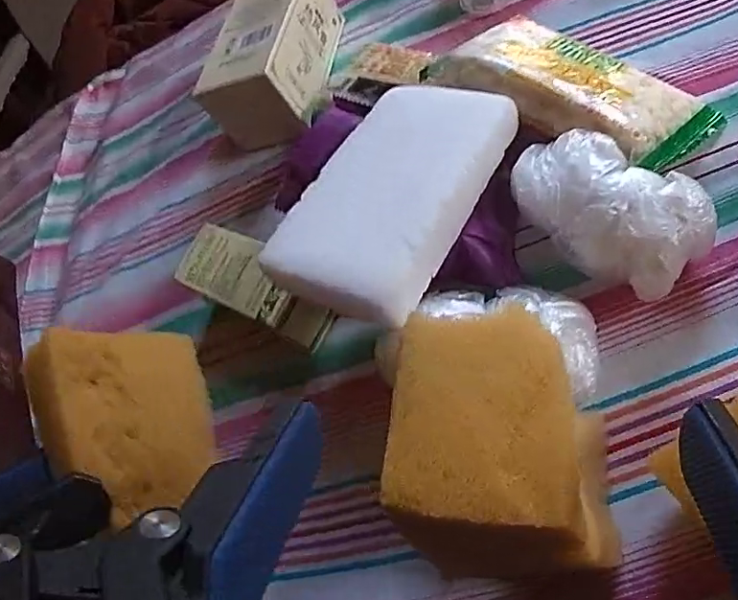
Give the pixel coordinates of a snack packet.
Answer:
(577, 89)

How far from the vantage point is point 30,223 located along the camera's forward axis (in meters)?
0.440

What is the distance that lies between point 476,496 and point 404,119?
0.147 m

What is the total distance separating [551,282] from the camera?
20.5 centimetres

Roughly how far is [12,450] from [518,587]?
0.282 metres

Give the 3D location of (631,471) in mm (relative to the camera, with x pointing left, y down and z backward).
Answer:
(-78, 55, -165)

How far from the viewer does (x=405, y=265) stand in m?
0.176

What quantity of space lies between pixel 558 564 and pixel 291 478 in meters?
0.066

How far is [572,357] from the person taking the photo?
172 millimetres

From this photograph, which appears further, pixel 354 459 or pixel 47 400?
pixel 354 459

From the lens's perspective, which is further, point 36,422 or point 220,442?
point 220,442

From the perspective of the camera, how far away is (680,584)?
0.142 m

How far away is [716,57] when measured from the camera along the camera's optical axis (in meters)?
0.208

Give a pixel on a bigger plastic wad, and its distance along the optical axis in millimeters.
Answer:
(615, 209), 165 millimeters

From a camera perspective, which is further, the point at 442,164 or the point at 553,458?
the point at 442,164

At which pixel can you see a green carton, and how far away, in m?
(251, 290), 0.232 m

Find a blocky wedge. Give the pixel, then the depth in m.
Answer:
(122, 405), 0.180 m

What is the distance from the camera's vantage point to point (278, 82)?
27.7cm

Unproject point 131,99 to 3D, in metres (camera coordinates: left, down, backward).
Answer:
(0.200, -0.154, -0.434)

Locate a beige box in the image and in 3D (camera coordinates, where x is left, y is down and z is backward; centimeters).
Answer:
(275, 70), at (5.0, -11.1, -27.5)

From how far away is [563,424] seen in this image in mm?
120

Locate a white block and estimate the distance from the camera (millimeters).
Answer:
(390, 214), 187 millimeters
